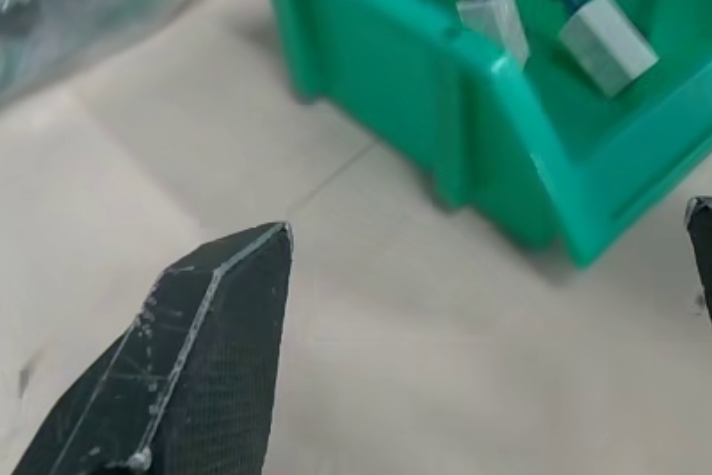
Q1. What's your best estimate of how long the coupler seen at (600, 48) is?
A1. Around 3.3cm, longest side.

Q2. Teleop here, how wide is the coupler seen at (600, 48) so I can set the jaws?
A2. 2.3cm wide.

Q3. depth from camera for the coupler seen at (600, 48)
A3. 26.2cm, roughly.

